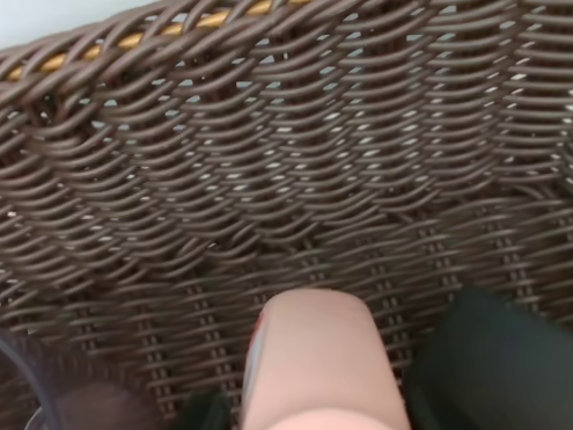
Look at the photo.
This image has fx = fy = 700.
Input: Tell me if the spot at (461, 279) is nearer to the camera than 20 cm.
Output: no
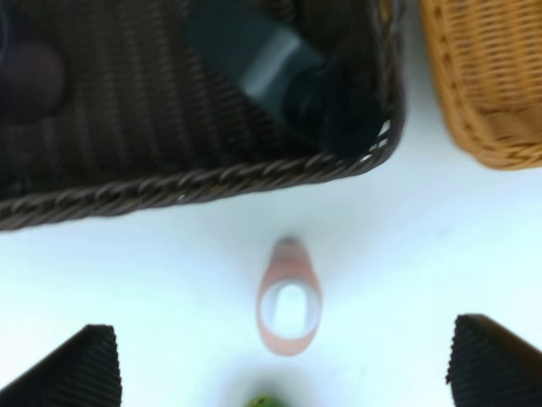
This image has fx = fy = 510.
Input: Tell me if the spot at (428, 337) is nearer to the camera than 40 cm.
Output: yes
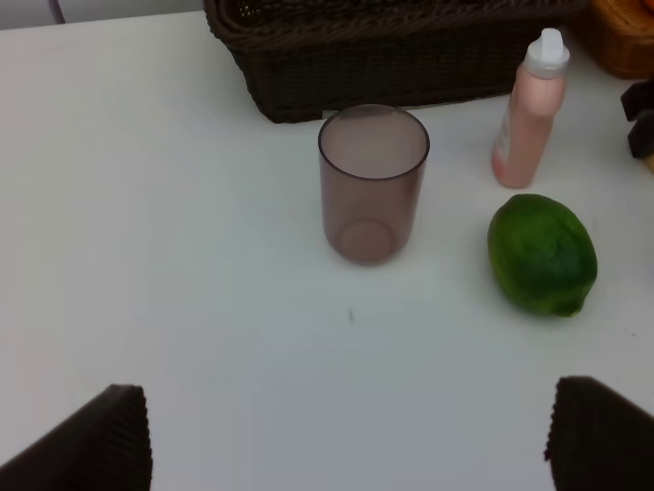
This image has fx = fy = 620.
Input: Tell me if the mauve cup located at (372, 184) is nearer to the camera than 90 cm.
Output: yes
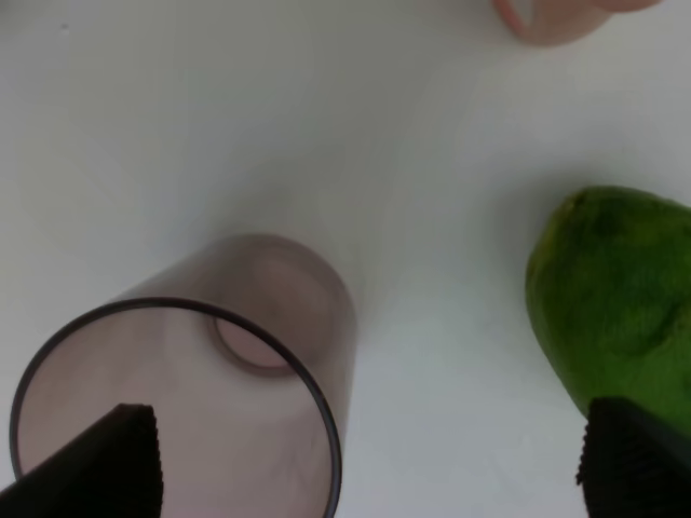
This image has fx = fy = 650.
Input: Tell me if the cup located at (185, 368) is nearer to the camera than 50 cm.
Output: yes
